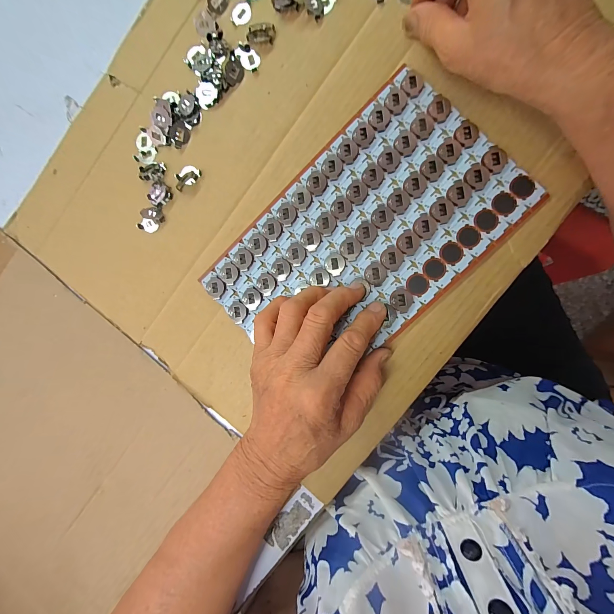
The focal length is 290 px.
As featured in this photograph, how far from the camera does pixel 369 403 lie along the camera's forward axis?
0.724 feet

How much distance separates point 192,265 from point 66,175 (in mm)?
157

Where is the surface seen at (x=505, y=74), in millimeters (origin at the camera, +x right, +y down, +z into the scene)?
(127, -149, 184)

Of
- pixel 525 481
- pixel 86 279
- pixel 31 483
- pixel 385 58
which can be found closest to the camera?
pixel 525 481

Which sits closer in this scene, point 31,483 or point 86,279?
point 86,279

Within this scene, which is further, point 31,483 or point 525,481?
point 31,483

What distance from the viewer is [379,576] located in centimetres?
18.6

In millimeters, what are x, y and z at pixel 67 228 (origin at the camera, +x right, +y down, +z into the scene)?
(-233, -77, 279)

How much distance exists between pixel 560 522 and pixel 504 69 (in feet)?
0.92

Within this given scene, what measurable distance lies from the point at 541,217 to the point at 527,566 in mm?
232

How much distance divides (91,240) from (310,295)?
0.23 m

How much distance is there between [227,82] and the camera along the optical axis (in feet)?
0.84

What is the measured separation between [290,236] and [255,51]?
16.7 centimetres

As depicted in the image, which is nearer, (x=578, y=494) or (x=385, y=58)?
(x=578, y=494)

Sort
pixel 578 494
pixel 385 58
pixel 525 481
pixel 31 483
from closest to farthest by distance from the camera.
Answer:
pixel 578 494
pixel 525 481
pixel 385 58
pixel 31 483

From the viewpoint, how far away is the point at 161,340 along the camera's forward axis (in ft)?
0.89

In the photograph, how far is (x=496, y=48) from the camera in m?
0.18

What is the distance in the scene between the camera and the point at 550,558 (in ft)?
0.53

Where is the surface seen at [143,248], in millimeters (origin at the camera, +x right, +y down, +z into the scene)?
(-155, -55, 271)

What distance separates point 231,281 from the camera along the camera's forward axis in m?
0.26

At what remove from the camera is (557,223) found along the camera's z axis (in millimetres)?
223

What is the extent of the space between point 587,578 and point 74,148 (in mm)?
493

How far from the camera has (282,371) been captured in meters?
0.20
